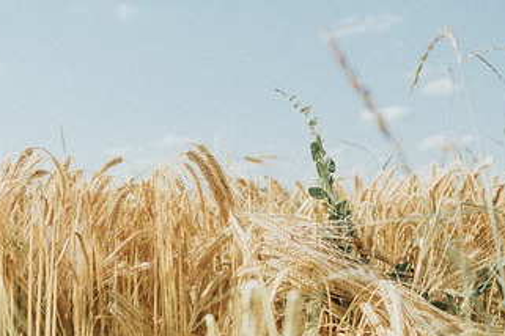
Q1. Camera distance of the plant sprig with small leaves near <328, 186>?
A1. 8 ft

